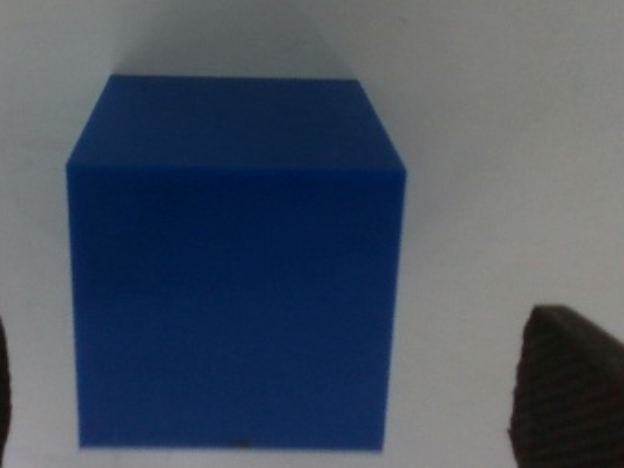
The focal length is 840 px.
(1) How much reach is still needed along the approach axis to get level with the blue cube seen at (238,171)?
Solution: Roughly 0.8 in
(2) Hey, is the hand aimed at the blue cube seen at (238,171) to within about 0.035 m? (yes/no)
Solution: Yes
